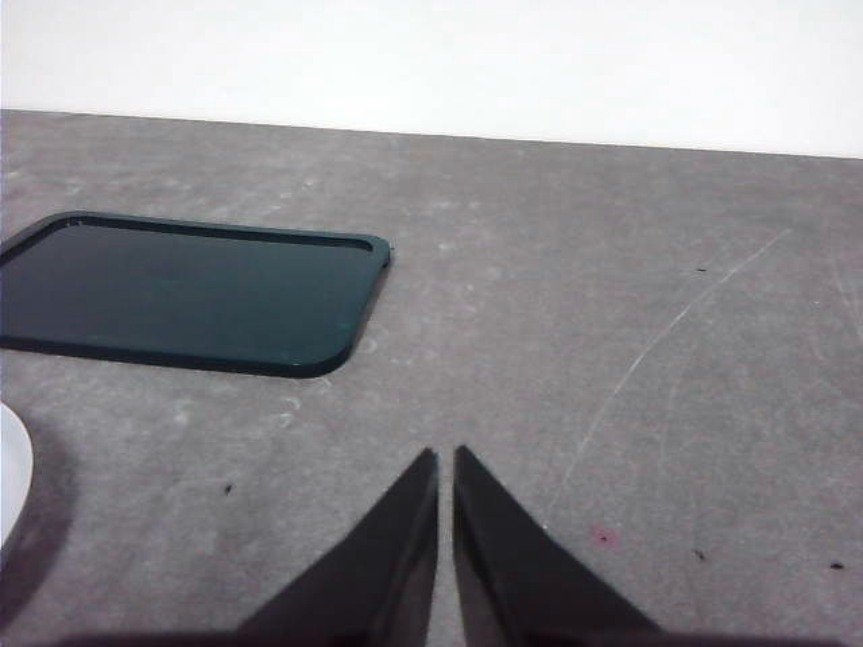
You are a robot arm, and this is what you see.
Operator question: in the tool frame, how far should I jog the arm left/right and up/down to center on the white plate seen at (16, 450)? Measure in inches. Left by 7.2 in, down by 2.9 in
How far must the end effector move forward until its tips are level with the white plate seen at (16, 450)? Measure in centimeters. 11.8 cm
